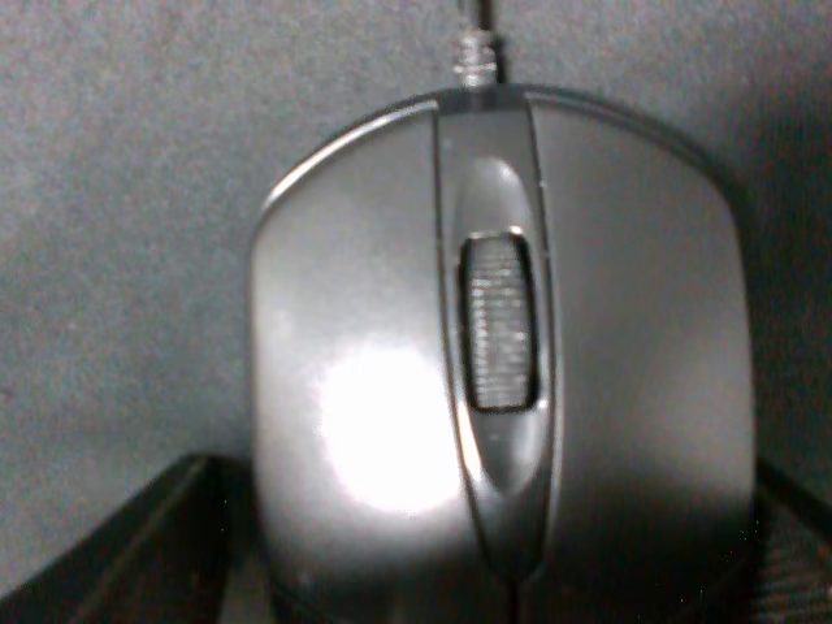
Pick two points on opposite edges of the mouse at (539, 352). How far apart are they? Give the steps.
True size ≈ 5.8 cm
Edges: (252, 358), (749, 348)
Apparent size = √((749 - 252)² + (358 - 348)²) = 497 px
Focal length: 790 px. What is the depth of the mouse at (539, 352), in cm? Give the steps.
Distance from the camera = focal length · true size / apparent size = 790 · 5.8 / 497 = 9.2 cm
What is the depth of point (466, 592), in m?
0.09
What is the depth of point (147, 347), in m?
0.12
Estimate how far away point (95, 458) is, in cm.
12.1
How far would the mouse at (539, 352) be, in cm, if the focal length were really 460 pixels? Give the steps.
Distance from the camera = focal length · true size / apparent size = 460 · 5.8 / 497 = 5.4 cm
